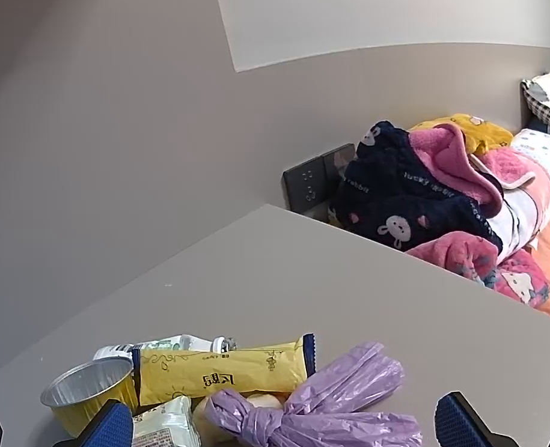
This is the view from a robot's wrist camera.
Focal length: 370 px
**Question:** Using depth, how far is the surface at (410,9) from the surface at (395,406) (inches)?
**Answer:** 32.4

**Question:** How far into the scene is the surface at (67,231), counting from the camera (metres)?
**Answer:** 0.410

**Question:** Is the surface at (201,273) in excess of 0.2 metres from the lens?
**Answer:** yes

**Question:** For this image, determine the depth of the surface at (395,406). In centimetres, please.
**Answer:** 24.3

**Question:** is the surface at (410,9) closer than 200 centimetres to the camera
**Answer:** yes

